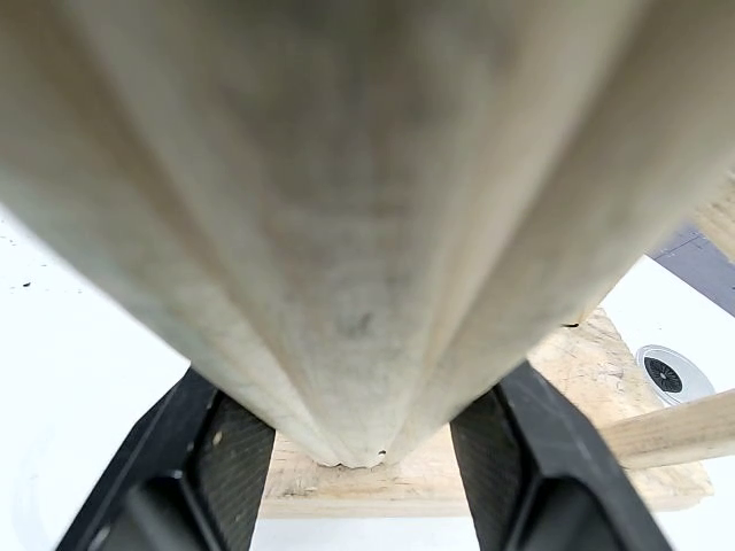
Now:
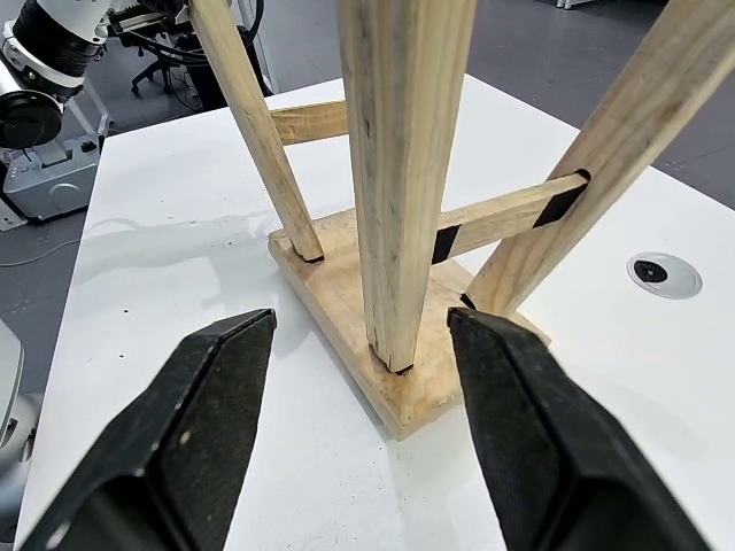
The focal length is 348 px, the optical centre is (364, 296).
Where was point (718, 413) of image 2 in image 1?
out of view
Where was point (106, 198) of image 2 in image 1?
out of view
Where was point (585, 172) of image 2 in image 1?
moved
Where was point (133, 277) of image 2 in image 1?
out of view
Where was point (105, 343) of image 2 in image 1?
out of view
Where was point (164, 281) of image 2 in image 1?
out of view
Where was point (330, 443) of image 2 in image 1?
out of view
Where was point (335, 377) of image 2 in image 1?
out of view
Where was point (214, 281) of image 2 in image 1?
out of view
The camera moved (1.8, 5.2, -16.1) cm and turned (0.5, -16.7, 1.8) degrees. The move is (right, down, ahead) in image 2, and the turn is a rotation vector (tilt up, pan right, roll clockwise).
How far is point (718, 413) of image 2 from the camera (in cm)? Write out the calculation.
In image 1: out of view, so can't triangulate
Estimated depth ≈ 24.2 cm
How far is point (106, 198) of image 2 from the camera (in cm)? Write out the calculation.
In image 1: out of view, so can't triangulate
Estimated depth ≈ 50.8 cm
